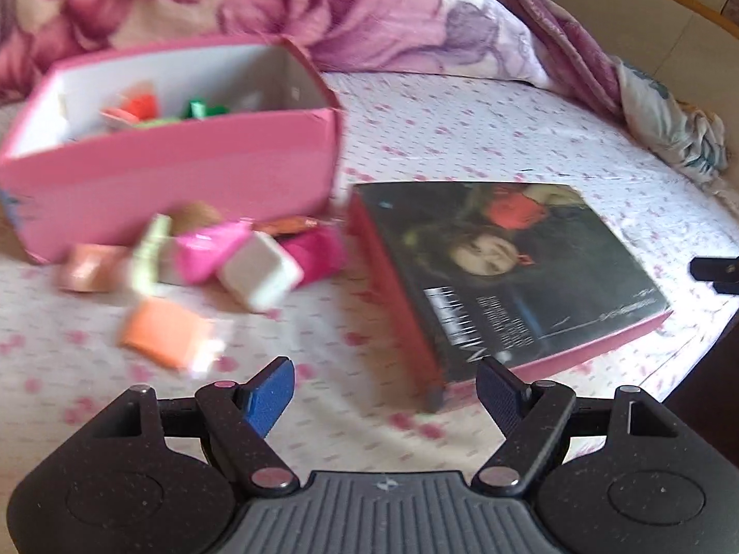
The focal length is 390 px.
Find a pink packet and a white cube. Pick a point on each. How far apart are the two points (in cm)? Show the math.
Pink packet: pixel (206, 247), depth ≈ 25.3 cm
White cube: pixel (259, 274), depth ≈ 25.9 cm
Difference in the image plane ≈ 4.3 cm
Depth difference = 25.9 - 25.3 = 0.6 cm
Total distance = sqrt(difference in the image plane^2 + depth difference^2) = sqrt(4.3^2 + 0.6^2) = 4.3 cm
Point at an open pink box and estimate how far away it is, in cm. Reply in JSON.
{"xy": [172, 180], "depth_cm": 24.9}
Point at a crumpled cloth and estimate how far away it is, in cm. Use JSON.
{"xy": [669, 123], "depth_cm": 70.7}
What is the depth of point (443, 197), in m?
0.356
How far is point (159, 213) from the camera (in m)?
0.263
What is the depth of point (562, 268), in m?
0.322
